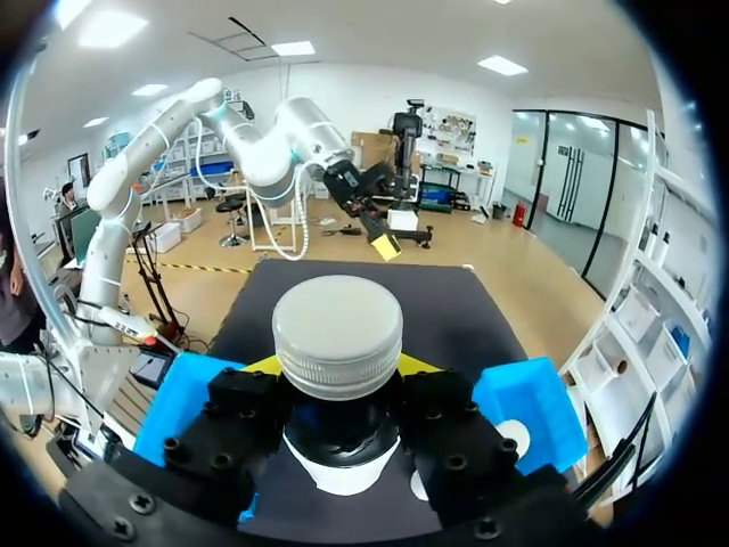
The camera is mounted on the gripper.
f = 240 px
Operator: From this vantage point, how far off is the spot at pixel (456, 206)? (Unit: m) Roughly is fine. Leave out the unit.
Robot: 3.92
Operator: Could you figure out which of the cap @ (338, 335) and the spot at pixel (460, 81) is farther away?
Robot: spot at pixel (460, 81)
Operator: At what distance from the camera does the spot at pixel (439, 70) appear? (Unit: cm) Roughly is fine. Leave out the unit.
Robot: 302
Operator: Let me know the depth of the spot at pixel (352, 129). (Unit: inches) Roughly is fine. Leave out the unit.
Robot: 145
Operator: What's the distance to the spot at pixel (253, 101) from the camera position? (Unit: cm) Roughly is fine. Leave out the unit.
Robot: 330
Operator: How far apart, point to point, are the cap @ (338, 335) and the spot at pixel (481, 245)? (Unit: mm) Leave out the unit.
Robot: 3153
